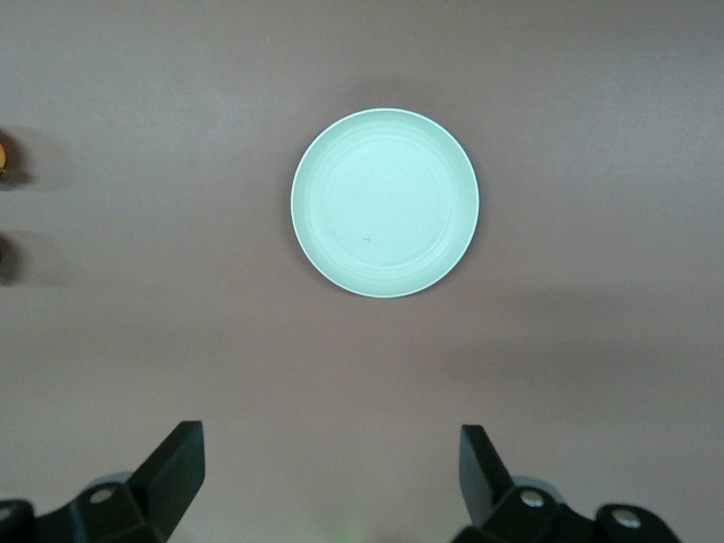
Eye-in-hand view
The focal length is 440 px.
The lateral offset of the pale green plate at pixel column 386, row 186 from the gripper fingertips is 4 cm to the right.
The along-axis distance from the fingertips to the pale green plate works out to 40 cm.
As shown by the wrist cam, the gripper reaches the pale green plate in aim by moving up.
